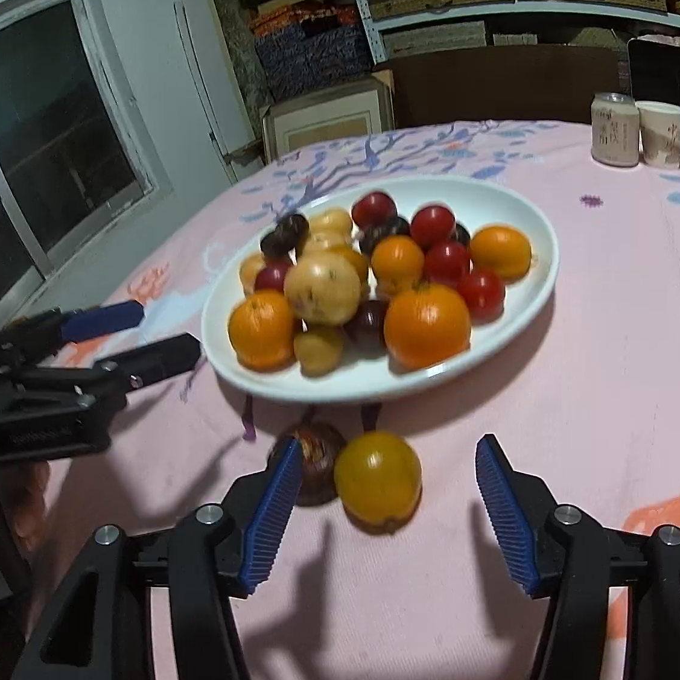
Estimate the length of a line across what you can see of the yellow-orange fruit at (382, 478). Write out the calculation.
Physical span ≈ 3.6 cm
Opposite edges: (341, 499), (420, 461)
Apparent span = √((420 − 341)² + (499 − 461)²) = 88 px
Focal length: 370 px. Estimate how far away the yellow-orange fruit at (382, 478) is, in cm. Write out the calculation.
Distance = focal length × physical span ÷ apparent span = 370 × 3.6 ÷ 88 = 15.1 cm
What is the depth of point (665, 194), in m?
0.295
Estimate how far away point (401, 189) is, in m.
0.333
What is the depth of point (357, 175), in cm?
47.2
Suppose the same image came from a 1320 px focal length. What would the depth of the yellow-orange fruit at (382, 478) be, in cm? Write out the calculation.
Distance = focal length × physical span ÷ apparent span = 1320 × 3.6 ÷ 88 = 54.0 cm
